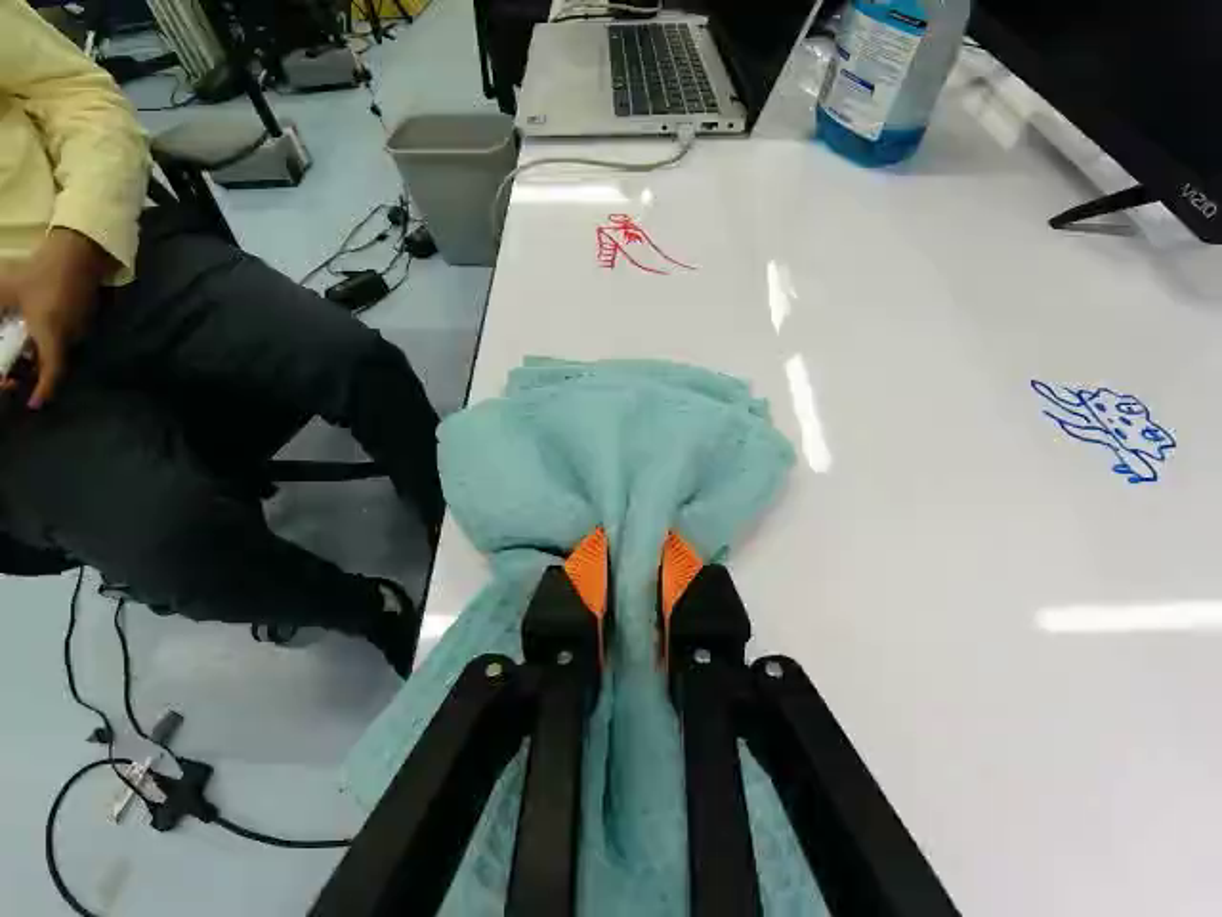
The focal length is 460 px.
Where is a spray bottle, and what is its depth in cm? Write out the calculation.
Location: (883, 79)
Edge pixels: (835, 58), (941, 91)
Span in pixels = √((941 − 835)² + (91 − 58)²) = 111 px
Actual span ≈ 9.2 cm
Distance = focal length × actual span / span in pixels = 460 × 9.2 / 111 = 38.1 cm
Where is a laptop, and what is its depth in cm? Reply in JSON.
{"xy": [640, 79], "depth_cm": 48.5}
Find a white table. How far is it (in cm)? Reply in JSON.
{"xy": [879, 669], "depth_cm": 18.8}
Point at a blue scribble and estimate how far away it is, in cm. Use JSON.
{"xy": [1108, 426], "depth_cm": 25.6}
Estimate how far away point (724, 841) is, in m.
0.09
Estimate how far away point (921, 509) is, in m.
0.23
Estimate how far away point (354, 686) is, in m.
0.89
